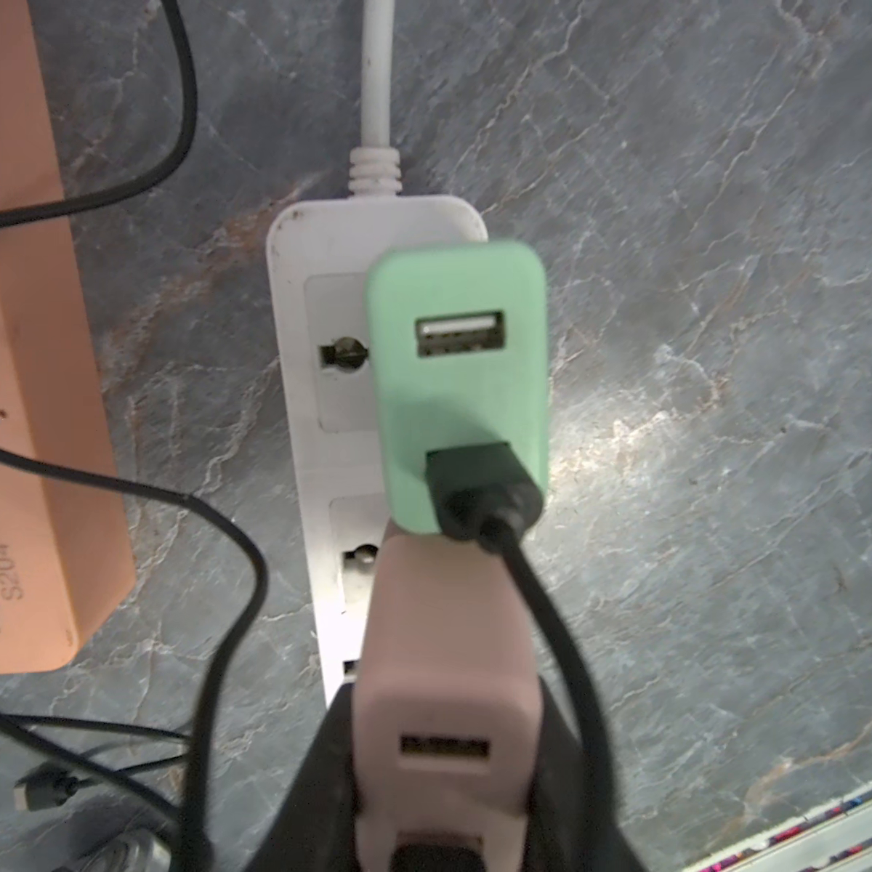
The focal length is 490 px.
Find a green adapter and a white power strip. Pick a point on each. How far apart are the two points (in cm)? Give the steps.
Green adapter: at (455, 301), depth ~ 6.6 cm
White power strip: at (330, 237), depth ~ 10.4 cm
Offset across the image ~ 3.3 cm
Depth offset = 10.4 - 6.6 = 3.8 cm
Distance = sqrt(offset across the image**2 + depth offset**2) = sqrt(3.3**2 + 3.8**2) = 5.0 cm
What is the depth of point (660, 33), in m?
0.13
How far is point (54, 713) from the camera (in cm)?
16.7
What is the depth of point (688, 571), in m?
0.17
